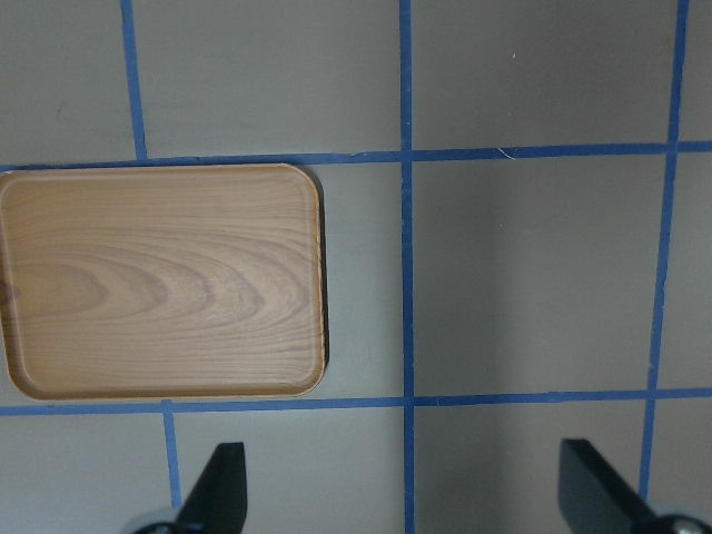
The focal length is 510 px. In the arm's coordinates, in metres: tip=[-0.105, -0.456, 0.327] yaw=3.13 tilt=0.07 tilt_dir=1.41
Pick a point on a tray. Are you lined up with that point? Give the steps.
Tray: pixel (167, 280)
Where the gripper would land: (375, 267)
Error right in the image ≈ -0.199 m
Error up in the image ≈ -0.010 m
Image right, in the arm's axes = (cos(yaw), sin(yaw)) = (cos(3.13), sin(3.13)) = (-1.000, 0.012)
Image up, in the arm's axes = (-sin(yaw), cos(yaw)) = (-0.012, -1.000)
Move = error right × image right + error up × image up = -0.199 × (-1.000, 0.012) + (-0.010) × (-0.012, -1.000) = (0.199, 0.008) m
Goal = tip + move = (-0.105, -0.456) + (0.199, 0.008) = (0.094, -0.448) m
Length of the move = √(0.199² + 0.008²) = 0.199 m
Lined up (within 0.02 m)? 0.199 ≥ 0.02, so no
